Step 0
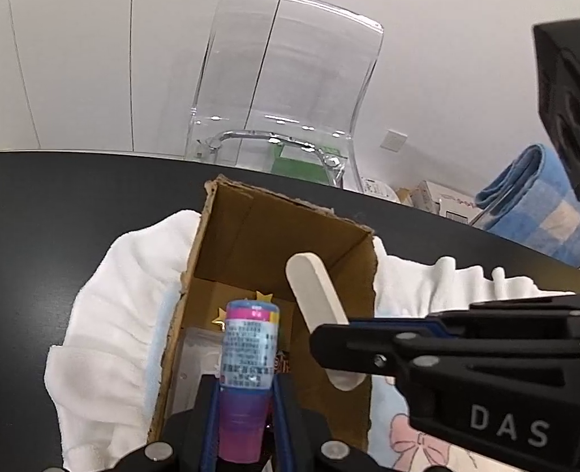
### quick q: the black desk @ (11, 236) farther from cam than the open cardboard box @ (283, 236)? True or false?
true

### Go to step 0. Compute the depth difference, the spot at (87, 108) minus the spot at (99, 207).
0.732 m

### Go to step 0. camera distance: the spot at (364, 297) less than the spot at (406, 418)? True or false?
true

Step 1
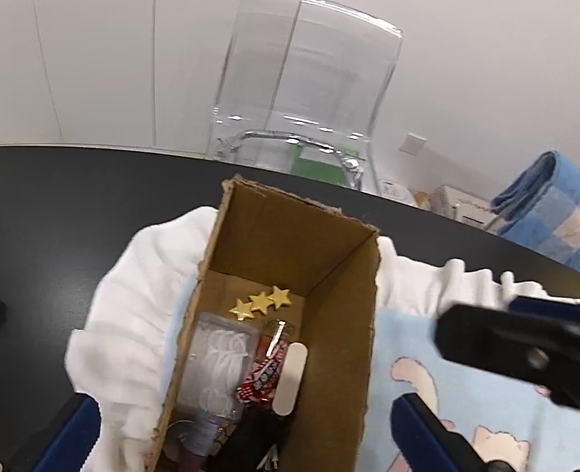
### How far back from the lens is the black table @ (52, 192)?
0.353 m

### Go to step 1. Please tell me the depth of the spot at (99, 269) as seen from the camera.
0.315 m

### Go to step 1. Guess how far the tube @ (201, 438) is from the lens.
0.212 m

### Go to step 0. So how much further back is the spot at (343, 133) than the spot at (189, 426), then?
0.932 m

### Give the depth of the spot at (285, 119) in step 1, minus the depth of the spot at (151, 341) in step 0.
0.693 m

